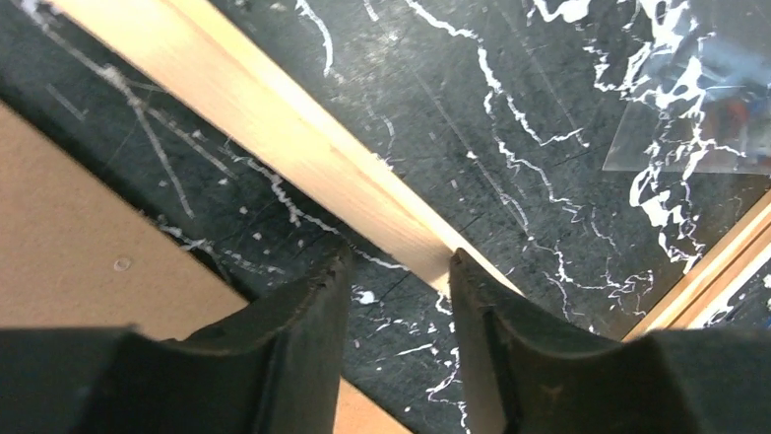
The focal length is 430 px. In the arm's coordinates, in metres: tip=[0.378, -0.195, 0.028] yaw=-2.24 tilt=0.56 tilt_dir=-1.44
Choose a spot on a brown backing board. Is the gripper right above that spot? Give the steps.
Brown backing board: at (71, 234)
Going straight down, the gripper lands at: (393, 247)
Offset right in the picture ≈ -0.090 m
Offset up in the picture ≈ 0.025 m
Picture right, in the arm's axes = (cos(yaw), sin(yaw)) = (cos(-2.24), sin(-2.24)) = (-0.620, -0.784)
Picture up, in the arm's axes = (-sin(yaw), cos(yaw)) = (0.784, -0.620)
Move = offset right * picture right + offset up * picture up = -0.090 * (-0.620, -0.784) + 0.025 * (0.784, -0.620) = (0.075, 0.055) m
New position = tip + move = (0.378, -0.195) + (0.075, 0.055) = (0.453, -0.140) m
Distance to move = sqrt(0.075^2 + 0.055^2) = 0.093 m
Lined up (within 0.02 m)? 0.093 >= 0.02, so no
